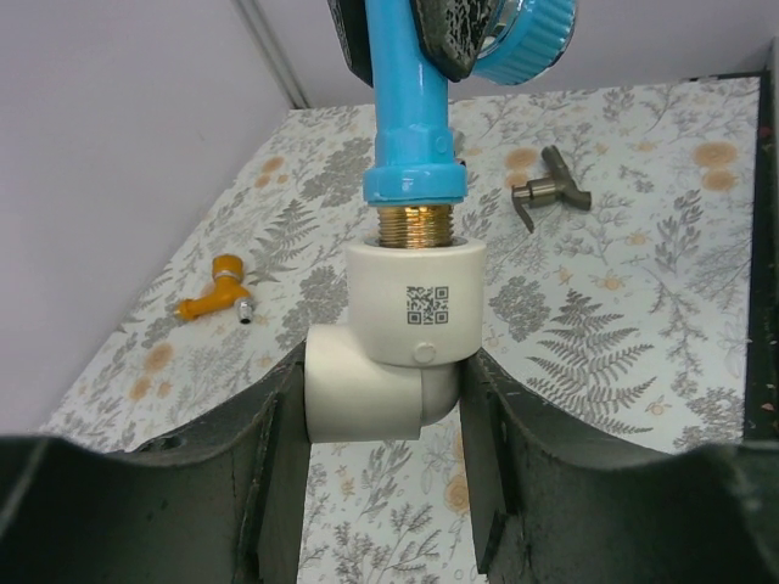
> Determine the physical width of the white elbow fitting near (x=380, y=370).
Somewhere near 4.6 cm.
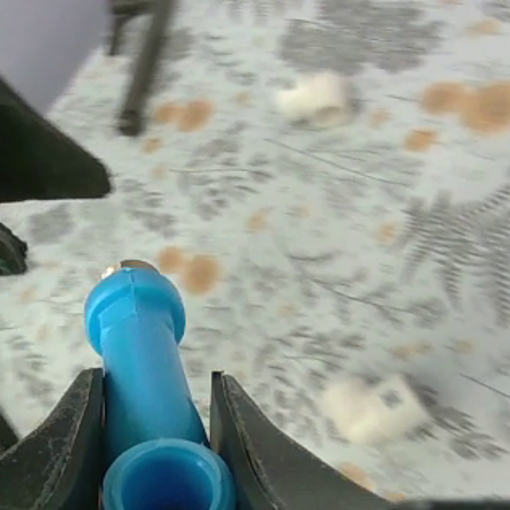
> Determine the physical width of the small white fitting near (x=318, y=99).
Somewhere near 4.1 cm.
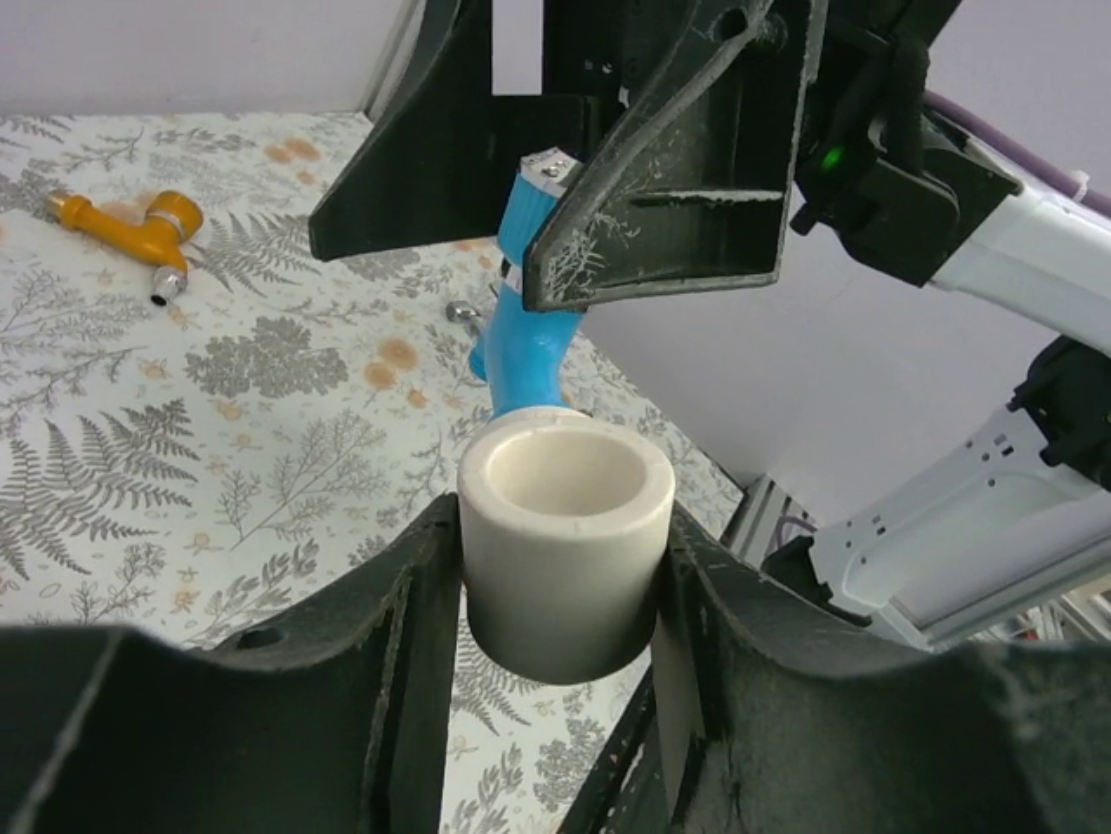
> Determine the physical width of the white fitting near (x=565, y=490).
Somewhere near 3.1 cm.
